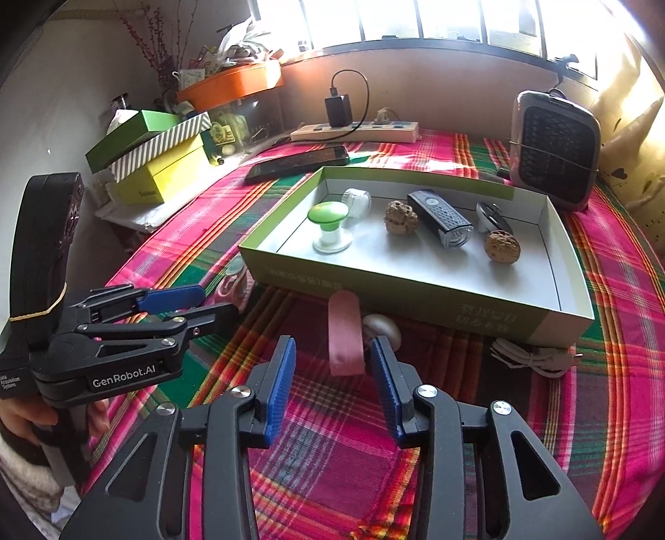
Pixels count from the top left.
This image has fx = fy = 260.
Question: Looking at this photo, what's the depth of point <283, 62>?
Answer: 49.0 cm.

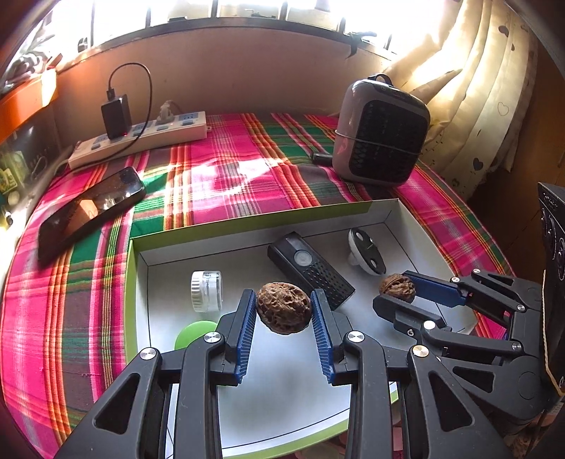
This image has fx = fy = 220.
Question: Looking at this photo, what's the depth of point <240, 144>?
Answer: 29.8 cm.

